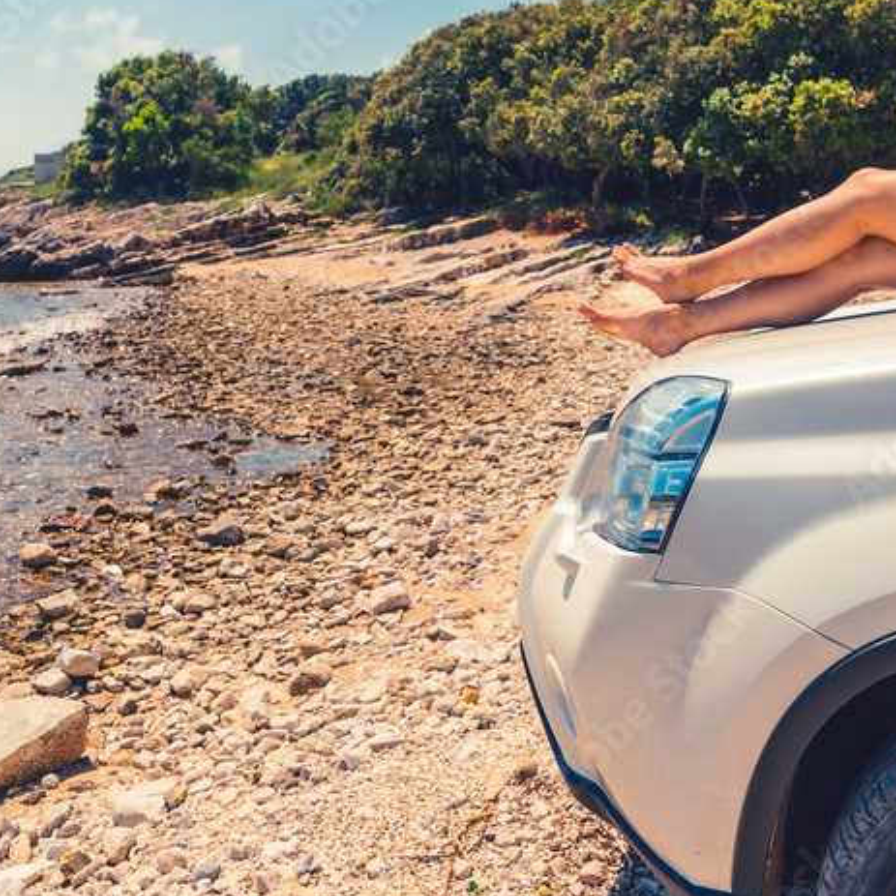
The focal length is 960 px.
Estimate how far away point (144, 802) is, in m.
3.935
